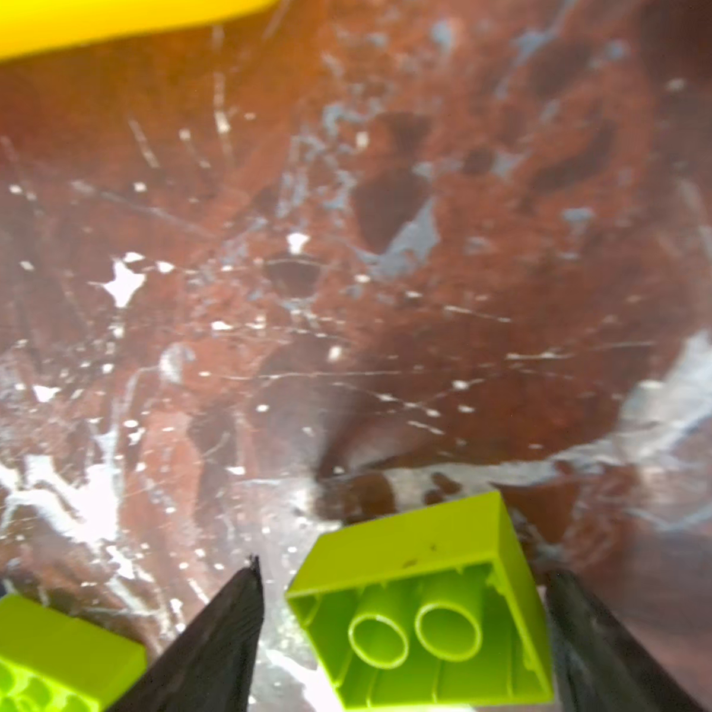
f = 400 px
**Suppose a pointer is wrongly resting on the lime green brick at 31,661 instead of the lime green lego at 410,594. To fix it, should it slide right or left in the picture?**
right

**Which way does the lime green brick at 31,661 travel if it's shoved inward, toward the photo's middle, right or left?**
right

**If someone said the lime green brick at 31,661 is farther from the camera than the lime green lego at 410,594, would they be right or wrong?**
right

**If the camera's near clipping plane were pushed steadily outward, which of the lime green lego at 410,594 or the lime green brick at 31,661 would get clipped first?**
the lime green lego

